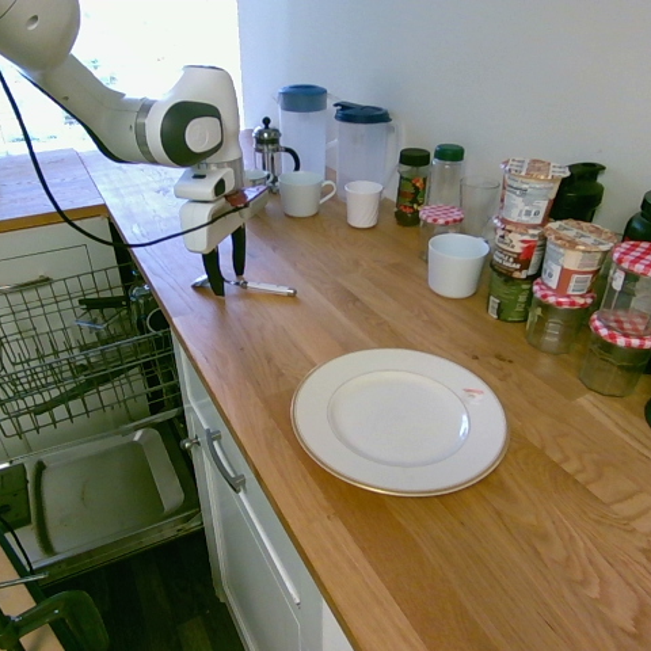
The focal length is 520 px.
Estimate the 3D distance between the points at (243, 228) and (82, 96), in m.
0.328
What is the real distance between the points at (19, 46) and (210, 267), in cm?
40.6
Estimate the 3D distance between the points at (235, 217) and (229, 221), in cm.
2.1
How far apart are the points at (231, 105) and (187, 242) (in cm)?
20.9
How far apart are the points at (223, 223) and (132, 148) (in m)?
0.175
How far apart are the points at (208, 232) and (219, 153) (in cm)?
11.7
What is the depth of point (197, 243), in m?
0.786
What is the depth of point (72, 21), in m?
0.522
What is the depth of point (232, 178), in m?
0.796
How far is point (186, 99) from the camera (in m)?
0.692
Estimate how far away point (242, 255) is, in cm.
93.9
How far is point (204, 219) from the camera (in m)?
0.767
